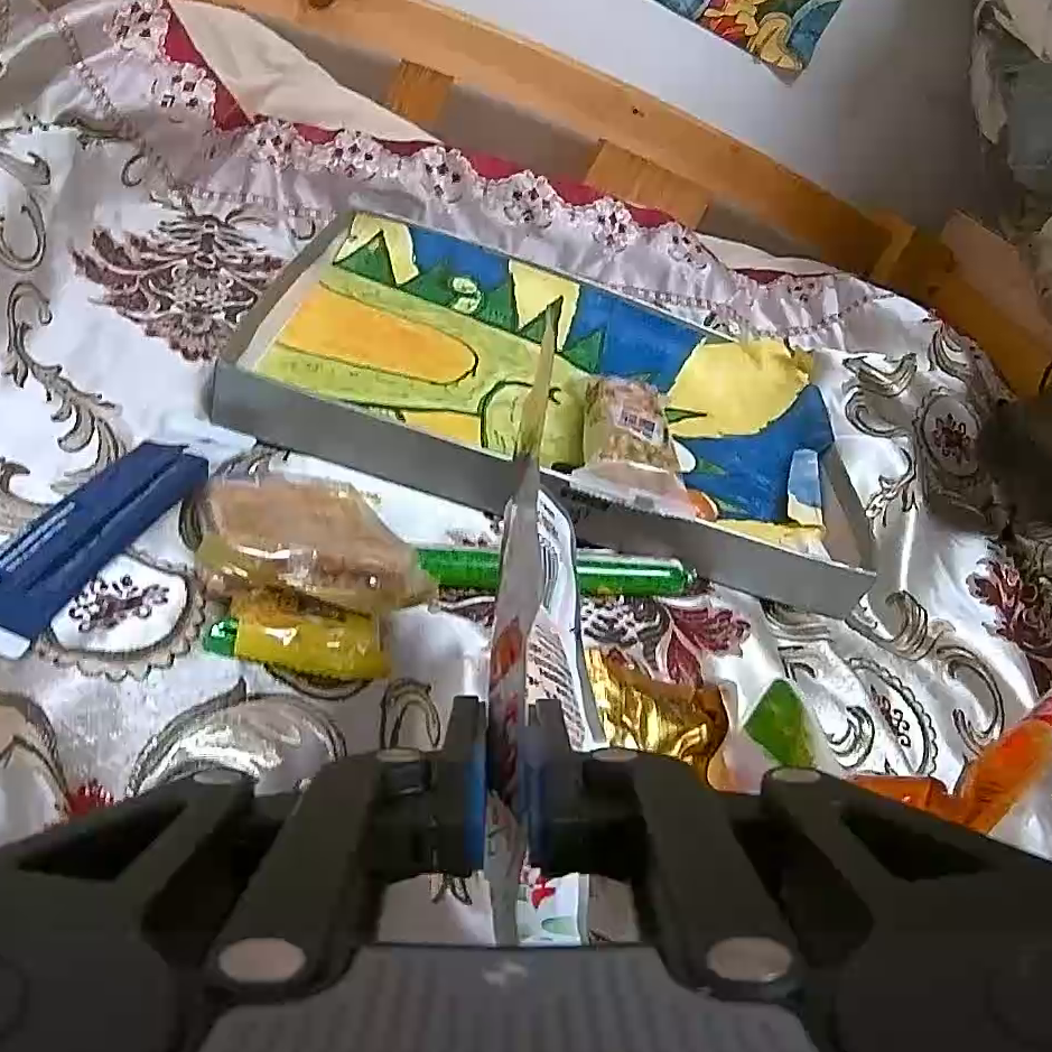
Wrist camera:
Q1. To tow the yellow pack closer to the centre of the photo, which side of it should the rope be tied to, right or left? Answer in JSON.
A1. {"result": "right"}

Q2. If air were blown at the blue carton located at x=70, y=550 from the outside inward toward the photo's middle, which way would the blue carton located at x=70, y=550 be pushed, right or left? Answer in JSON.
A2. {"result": "right"}

